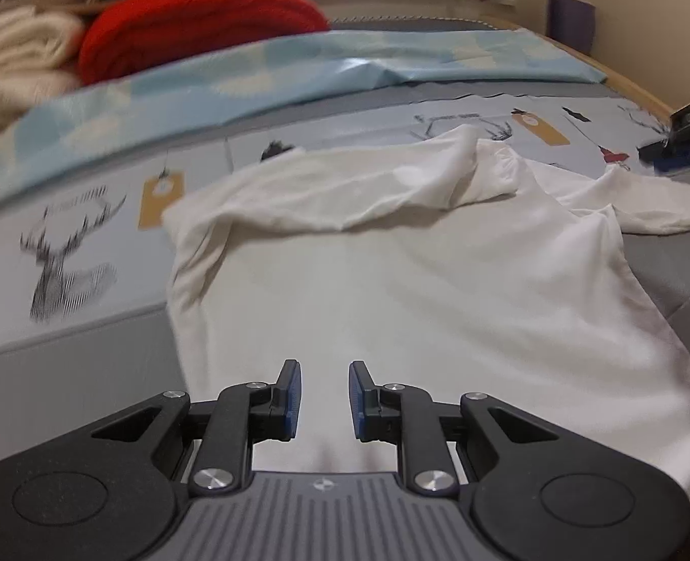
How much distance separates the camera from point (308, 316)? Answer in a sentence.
I'd estimate 31.2 centimeters.
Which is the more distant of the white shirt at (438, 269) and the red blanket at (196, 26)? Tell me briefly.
Probably the red blanket.
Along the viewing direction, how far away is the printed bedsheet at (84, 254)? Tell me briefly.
38.2 centimeters.
